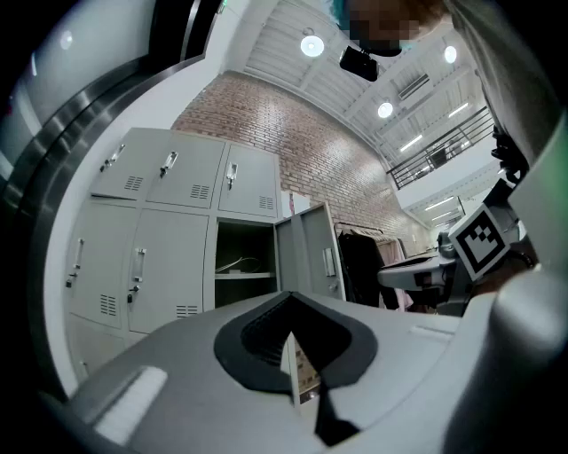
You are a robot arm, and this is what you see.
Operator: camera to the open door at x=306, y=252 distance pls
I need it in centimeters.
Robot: Roughly 44.3 centimeters from the viewpoint.
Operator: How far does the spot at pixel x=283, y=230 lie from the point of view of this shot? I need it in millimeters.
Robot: Looks like 548 millimeters.
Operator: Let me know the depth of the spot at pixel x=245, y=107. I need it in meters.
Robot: It's 1.553 meters away.
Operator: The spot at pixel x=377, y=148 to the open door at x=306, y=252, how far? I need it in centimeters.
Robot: Around 625.3 centimeters, point to point.
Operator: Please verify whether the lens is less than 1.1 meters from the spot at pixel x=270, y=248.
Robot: yes
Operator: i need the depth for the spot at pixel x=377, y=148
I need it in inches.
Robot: The spot at pixel x=377, y=148 sits about 171.8 inches away.
